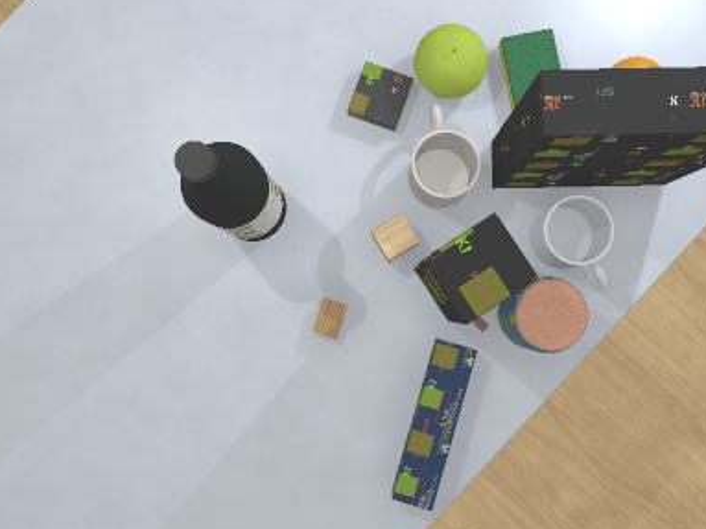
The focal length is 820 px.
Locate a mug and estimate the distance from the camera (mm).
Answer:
[574,236], 914 mm

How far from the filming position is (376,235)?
2.864ft

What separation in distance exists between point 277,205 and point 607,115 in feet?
1.158

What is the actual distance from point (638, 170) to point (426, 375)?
0.308 meters

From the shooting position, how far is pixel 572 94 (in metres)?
0.641

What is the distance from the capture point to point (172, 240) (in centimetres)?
93.1

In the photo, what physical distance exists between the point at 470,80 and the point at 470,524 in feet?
3.700

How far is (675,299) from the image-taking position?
172.3 cm

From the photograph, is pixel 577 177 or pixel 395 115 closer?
pixel 577 177

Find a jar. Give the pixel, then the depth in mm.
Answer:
(544, 316), 805 mm

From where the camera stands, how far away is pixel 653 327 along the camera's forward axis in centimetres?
172.2

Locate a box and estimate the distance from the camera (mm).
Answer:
(476,271), 720 mm

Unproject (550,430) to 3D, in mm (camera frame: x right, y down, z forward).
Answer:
(416, 349, 1717)

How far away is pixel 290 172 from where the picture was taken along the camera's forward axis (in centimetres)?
93.1

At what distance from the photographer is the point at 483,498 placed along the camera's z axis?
5.621 feet

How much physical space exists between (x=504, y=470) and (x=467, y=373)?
3.021ft

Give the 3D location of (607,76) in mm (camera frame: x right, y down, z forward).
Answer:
(202, -149, 641)

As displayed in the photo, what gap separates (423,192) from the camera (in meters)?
0.853
